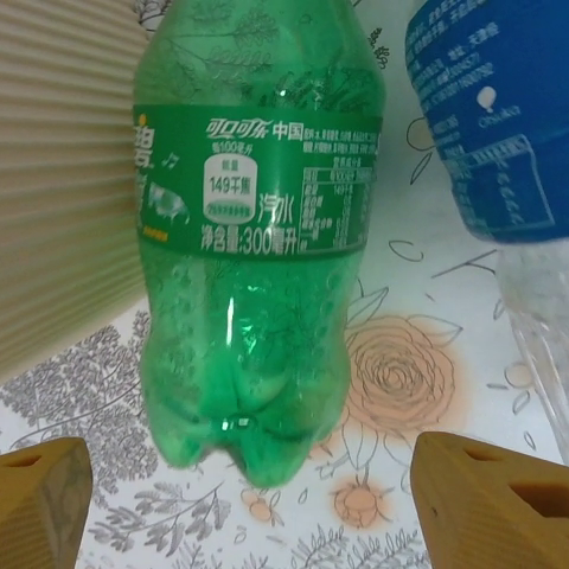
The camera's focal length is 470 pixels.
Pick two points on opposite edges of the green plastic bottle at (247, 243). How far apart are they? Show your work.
True size ≈ 5.4 cm
Edge pixels: (140, 243), (364, 243)
Size in pixels = 364 - 140 = 224 px
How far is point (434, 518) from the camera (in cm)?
8.4
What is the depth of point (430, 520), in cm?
8.6
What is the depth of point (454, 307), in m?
0.140
